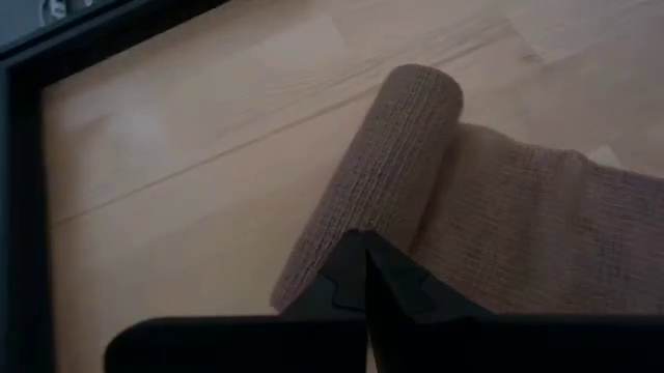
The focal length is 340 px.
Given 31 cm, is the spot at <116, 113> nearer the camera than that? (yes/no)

Yes.

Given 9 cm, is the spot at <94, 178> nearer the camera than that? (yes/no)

No.

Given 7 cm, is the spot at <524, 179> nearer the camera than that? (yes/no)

No.

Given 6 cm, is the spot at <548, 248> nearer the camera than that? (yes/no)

No.

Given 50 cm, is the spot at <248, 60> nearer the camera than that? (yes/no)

Yes.

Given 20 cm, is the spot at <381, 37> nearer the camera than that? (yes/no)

Yes.

